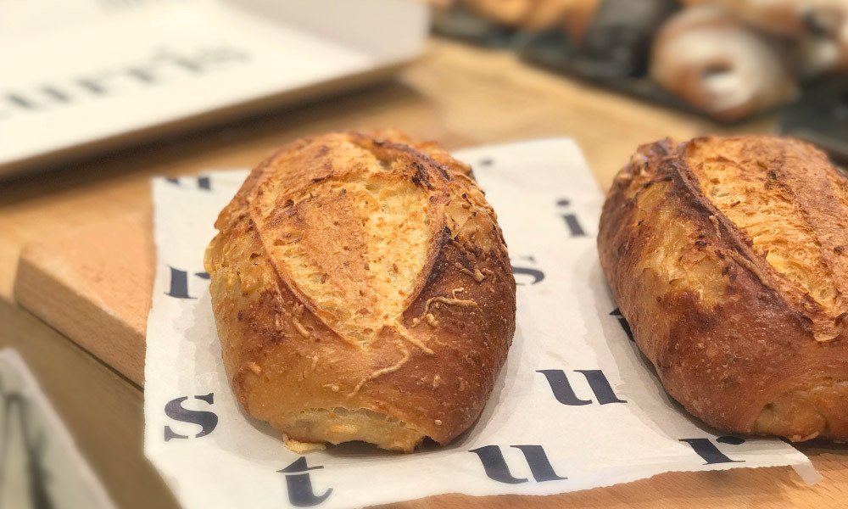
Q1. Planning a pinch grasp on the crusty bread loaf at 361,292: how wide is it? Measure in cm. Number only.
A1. 11.9

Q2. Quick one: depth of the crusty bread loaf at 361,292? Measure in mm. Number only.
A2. 518

